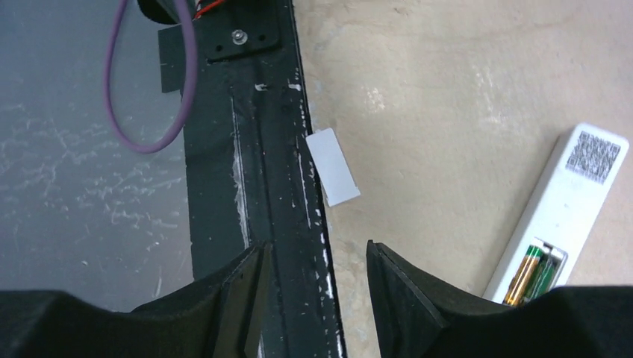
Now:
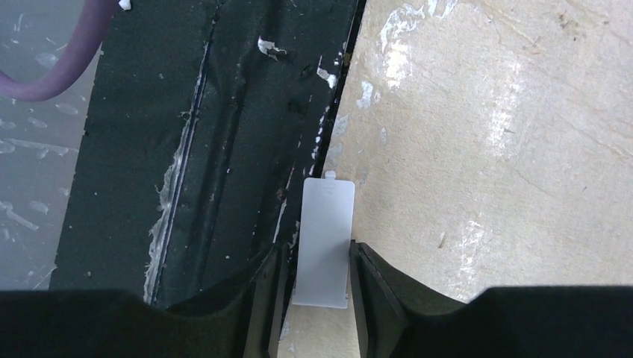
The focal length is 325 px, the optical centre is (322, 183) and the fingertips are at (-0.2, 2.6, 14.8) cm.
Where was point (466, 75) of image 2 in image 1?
[363, 54]
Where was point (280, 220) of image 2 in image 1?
[301, 166]
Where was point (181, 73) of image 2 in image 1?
[223, 116]
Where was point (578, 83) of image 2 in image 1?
[420, 31]
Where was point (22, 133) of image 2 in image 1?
[156, 180]
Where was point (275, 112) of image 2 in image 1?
[276, 115]
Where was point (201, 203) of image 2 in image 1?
[256, 176]
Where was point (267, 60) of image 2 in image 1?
[263, 93]
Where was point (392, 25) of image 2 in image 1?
[316, 50]
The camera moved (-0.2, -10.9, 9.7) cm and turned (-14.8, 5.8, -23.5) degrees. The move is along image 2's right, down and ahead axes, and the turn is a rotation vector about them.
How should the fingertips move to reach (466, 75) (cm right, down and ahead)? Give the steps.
Same point in image 1: (363, 54)
Lens distortion: small
With the camera's turn undone = (363, 54) rotated by (14.8, -5.8, 23.5) degrees = (406, -25)
Disparity in y = -25 − 75 = -100 px
Pixels from centre = -25 − 183 = -208 px
Depth = (focal length × move down − pixels from centre × move ahead) ÷ disparity = (325 × (-10.9) − (-208) × 9.7) ÷ (-100) = (-3542.5 − (-2017.6)) ÷ (-100) = -1524.9 ÷ (-100) = 15.2 cm
Right of the camera = (x − centre x) × depth ÷ focal length = (466 − 322) × 15.2 ÷ 325 = 6.7 cm
Down from the camera = (y − centre y) × depth ÷ focal length = (75 − 183) × 15.2 ÷ 325 = -5.1 cm
From the fingertips = (right, down, depth) − fingertips = (6.7, -5.1, 15.2) − (-0.2, 2.6, 14.8) = (6.9, -7.7, 0.4) cm
Would the fingertips close on that exact spot? no
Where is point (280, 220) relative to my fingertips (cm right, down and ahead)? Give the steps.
Same point in image 1: (301, 166)
Lens distortion: small
With the camera's turn undone = (301, 166) rotated by (14.8, -5.8, 23.5) degrees = (293, 66)
Disparity in y = 66 − 220 = -154 px
Pixels from centre = 66 − 183 = -117 px
Depth = (focal length × move down − pixels from centre × move ahead) ÷ disparity = (325 × (-10.9) − (-117) × 9.7) ÷ (-154) = (-3542.5 − (-1134.9)) ÷ (-154) = -2407.6 ÷ (-154) = 15.6 cm
Right of the camera = (x − centre x) × depth ÷ focal length = (280 − 322) × 15.6 ÷ 325 = -2.0 cm
Down from the camera = (y − centre y) × depth ÷ focal length = (220 − 183) × 15.6 ÷ 325 = 1.8 cm
From the fingertips = (right, down, depth) − fingertips = (-2.0, 1.8, 15.6) − (-0.2, 2.6, 14.8) = (-1.8, -0.8, 0.8) cm
Would the fingertips close on that exact spot? maybe
